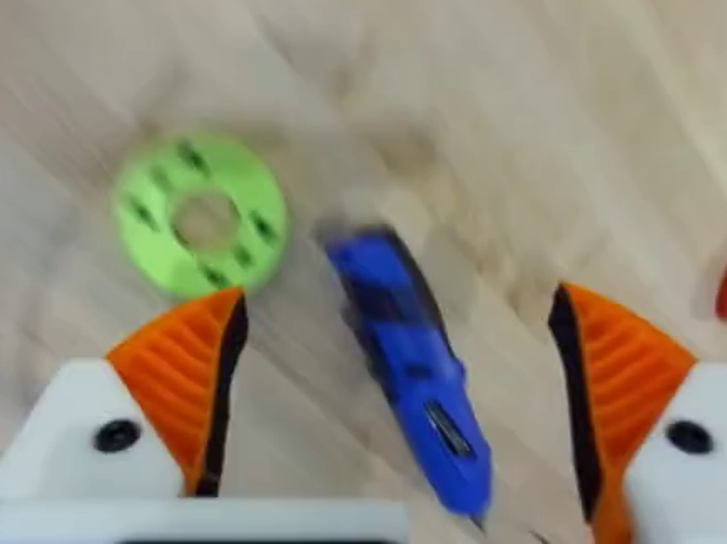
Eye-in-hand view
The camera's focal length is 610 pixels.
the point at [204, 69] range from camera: 13.5 in
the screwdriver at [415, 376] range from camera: 14.8 in
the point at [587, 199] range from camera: 16.8 in
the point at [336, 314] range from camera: 15.6 in
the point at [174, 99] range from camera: 13.5 in
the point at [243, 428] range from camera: 15.5 in
